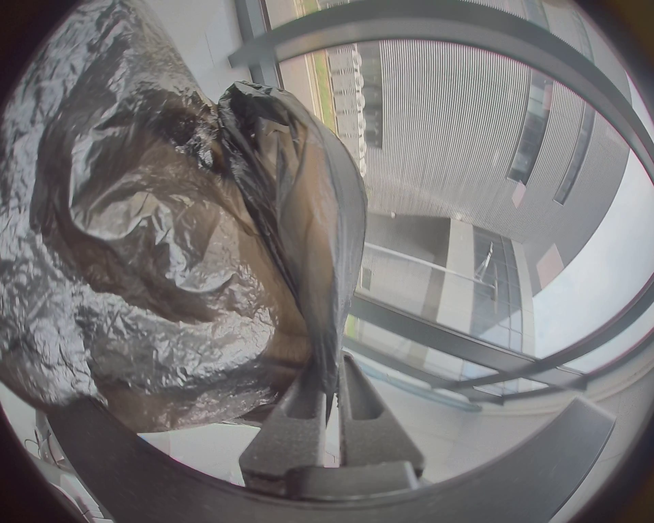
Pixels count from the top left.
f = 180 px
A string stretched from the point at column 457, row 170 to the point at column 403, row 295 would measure 751 millimetres.
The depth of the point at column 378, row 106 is 428 millimetres.
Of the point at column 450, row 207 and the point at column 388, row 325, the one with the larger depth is the point at column 388, row 325.
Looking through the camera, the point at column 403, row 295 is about 1013 millimetres away.
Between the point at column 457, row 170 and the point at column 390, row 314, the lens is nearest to the point at column 457, row 170.
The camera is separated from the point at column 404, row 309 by 1133 millimetres.
